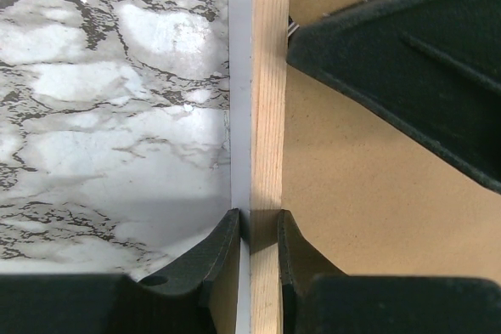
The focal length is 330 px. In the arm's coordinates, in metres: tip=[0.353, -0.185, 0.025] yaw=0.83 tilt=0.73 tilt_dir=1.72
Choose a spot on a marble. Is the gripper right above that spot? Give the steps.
Marble: pixel (115, 150)
Where the gripper would land: (259, 218)
Error right in the picture ≈ -0.053 m
Error up in the picture ≈ 0.036 m
Picture right, in the arm's axes = (cos(yaw), sin(yaw)) = (cos(0.83), sin(0.83)) = (0.675, 0.738)
Picture up, in the arm's axes = (-sin(yaw), cos(yaw)) = (-0.738, 0.675)
Move = error right × picture right + error up × picture up = -0.053 × (0.675, 0.738) + 0.036 × (-0.738, 0.675) = (-0.062, -0.015) m
New position = tip + move = (0.353, -0.185) + (-0.062, -0.015) = (0.291, -0.200) m
Length of the move = √((-0.062)² + (-0.015)²) = 0.064 m
Lined up (within 0.02 m)? 0.064 ≥ 0.02, so no
